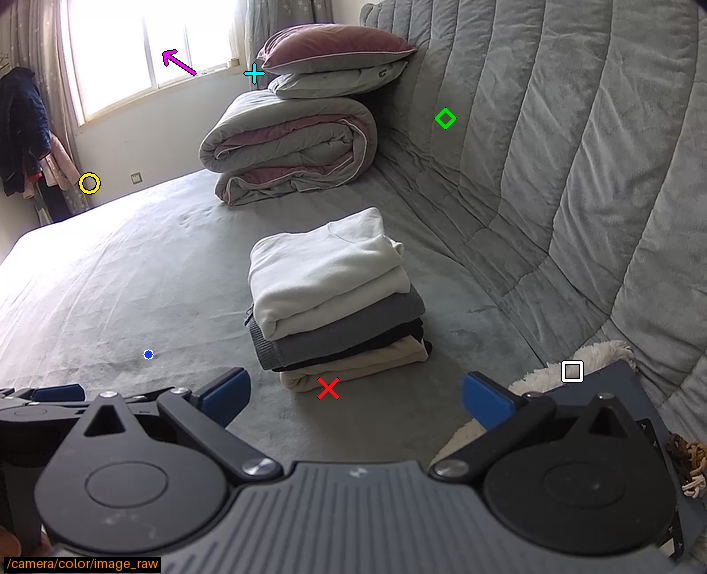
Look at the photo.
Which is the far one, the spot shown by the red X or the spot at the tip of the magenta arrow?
the spot at the tip of the magenta arrow
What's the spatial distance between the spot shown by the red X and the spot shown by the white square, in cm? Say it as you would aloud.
thirty-one centimetres
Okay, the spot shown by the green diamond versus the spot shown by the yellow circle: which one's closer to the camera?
the spot shown by the green diamond
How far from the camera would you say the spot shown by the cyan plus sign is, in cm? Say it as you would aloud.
one hundred seventy-four centimetres
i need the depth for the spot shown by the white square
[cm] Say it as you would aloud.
twenty-nine centimetres
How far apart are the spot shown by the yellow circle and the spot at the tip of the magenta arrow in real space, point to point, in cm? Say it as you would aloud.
one hundred nineteen centimetres
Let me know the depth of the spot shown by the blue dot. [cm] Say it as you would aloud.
fifty centimetres
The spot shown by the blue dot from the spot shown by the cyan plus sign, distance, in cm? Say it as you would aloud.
two hundred two centimetres
